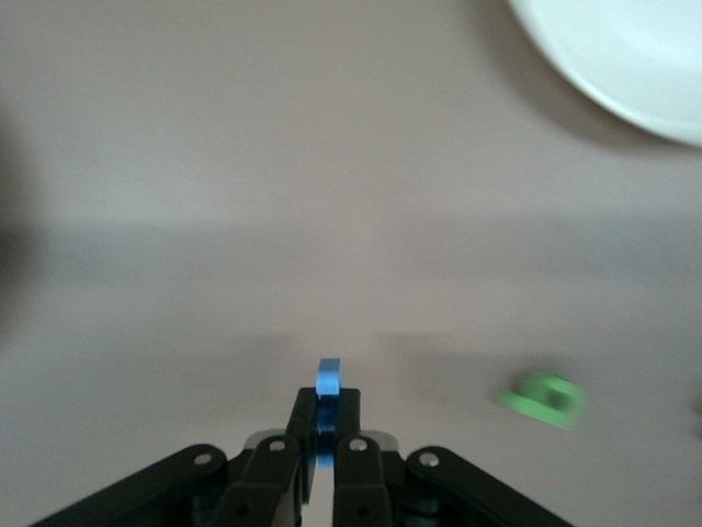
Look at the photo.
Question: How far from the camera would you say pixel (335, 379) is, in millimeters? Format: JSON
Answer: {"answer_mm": 152}

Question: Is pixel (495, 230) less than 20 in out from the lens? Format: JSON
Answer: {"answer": true}

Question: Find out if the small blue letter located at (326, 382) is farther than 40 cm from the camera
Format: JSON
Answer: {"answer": false}

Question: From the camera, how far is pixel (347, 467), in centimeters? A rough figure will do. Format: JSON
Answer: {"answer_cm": 11}

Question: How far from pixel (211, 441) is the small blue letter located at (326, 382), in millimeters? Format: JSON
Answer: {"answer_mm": 119}

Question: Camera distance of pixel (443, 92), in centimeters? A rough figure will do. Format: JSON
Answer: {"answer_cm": 21}

